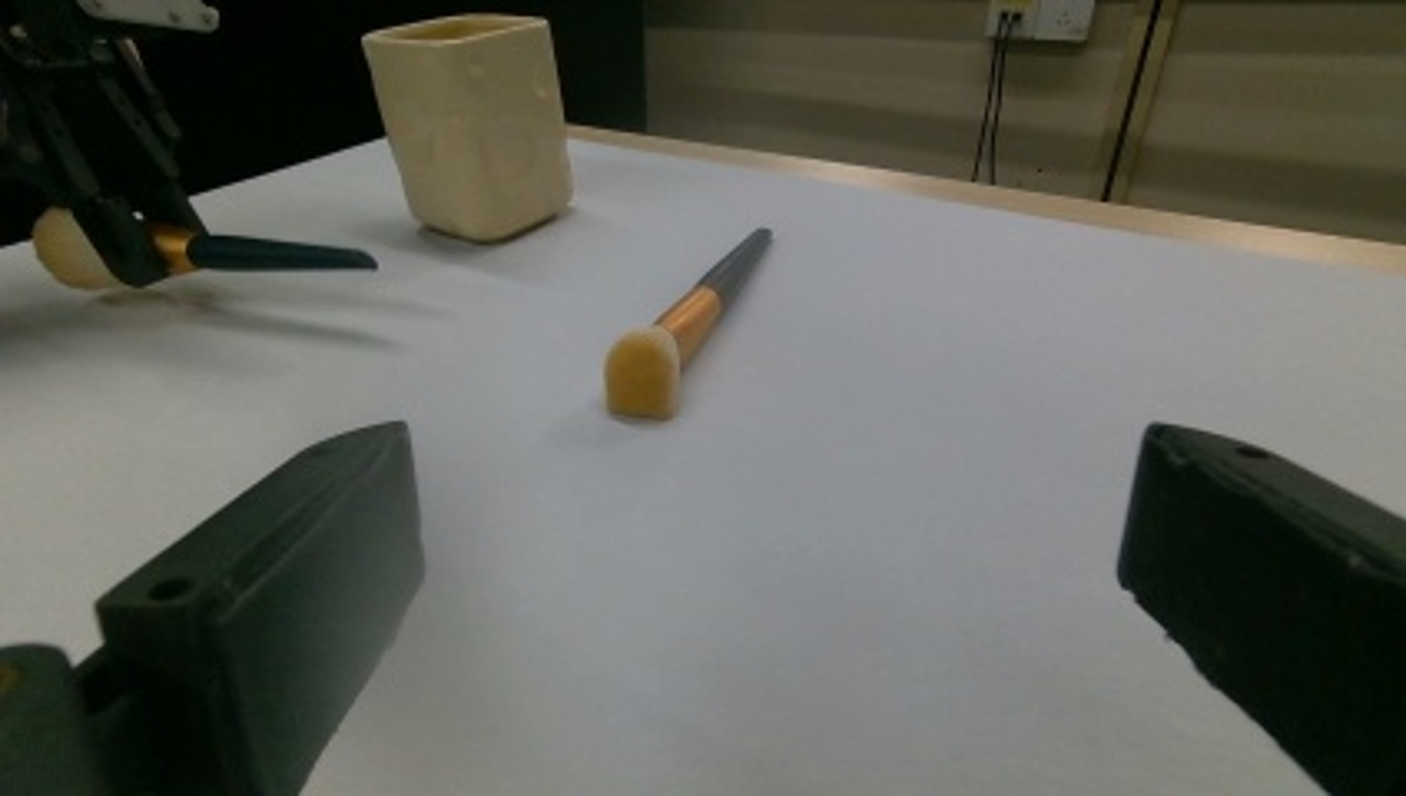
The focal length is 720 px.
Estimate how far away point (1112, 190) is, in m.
1.339
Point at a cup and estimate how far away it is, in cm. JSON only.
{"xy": [462, 67], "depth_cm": 35.7}
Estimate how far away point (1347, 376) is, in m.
0.265
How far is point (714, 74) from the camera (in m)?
1.625
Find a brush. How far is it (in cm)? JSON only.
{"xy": [648, 356], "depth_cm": 26.1}
